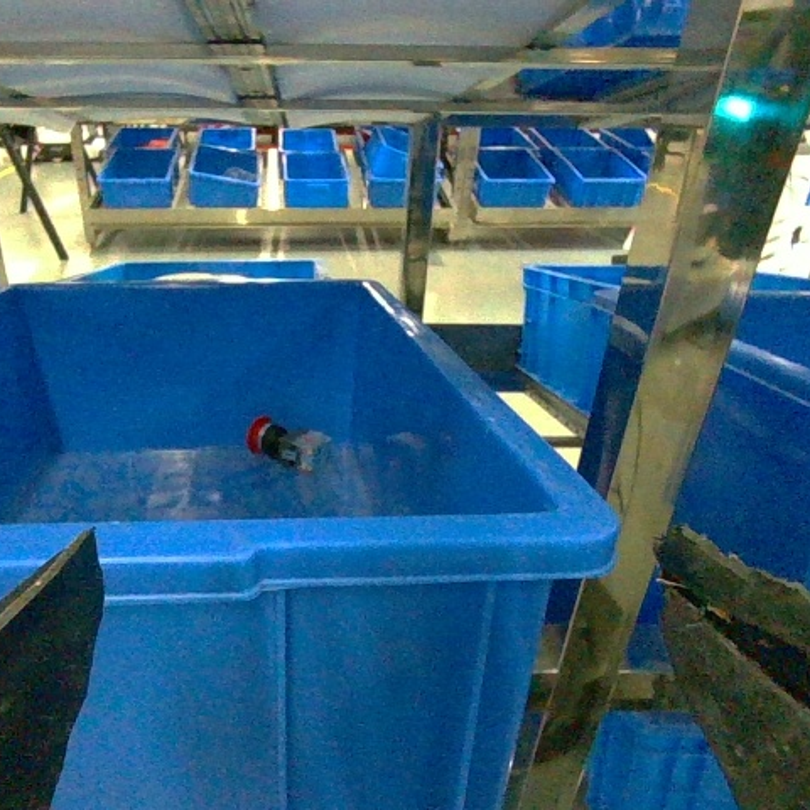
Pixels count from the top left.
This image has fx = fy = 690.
Distance from the end of the fingers to the large blue bin at column 319, row 637, please. Report lengths in cm. Format: JSON
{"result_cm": 12}
